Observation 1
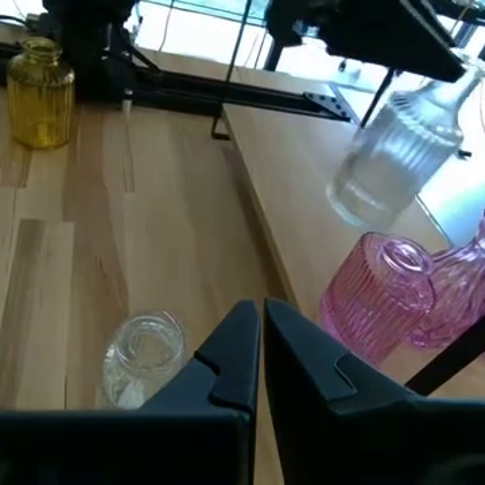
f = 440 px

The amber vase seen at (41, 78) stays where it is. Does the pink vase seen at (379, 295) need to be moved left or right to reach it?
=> Left.
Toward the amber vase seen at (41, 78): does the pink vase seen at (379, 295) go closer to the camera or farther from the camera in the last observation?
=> Farther.
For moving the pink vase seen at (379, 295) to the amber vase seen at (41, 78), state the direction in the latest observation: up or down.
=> Up.
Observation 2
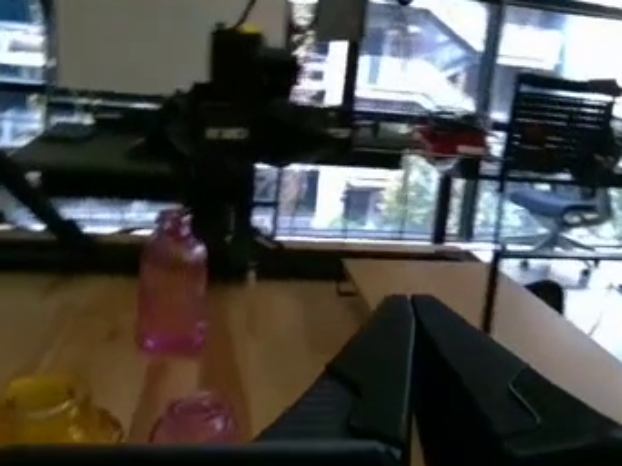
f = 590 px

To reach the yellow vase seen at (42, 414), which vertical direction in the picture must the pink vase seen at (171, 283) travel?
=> Down.
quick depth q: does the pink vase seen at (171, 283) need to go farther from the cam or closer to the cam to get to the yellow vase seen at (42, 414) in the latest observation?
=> Closer.
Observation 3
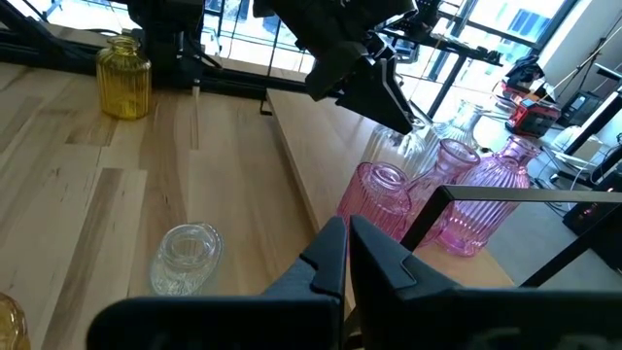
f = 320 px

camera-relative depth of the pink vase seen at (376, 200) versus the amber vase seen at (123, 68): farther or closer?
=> Closer.
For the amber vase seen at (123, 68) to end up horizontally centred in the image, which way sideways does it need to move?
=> Right.
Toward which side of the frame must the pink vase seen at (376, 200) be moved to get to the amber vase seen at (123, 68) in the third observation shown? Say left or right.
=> Left.
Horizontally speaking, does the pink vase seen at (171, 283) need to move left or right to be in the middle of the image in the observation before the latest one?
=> Right.
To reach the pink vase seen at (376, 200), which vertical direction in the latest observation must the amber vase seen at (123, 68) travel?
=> Down.
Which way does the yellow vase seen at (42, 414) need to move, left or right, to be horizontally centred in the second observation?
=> Right.
